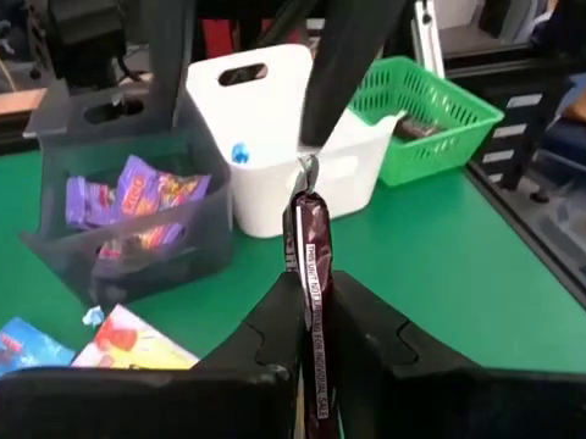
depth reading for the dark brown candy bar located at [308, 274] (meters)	0.098
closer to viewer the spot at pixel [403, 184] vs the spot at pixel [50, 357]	spot at pixel [50, 357]
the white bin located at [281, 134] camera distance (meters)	0.433
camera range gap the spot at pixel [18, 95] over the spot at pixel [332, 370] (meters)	0.429
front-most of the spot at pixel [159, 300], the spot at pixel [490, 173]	spot at pixel [159, 300]
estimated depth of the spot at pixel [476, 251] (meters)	0.319
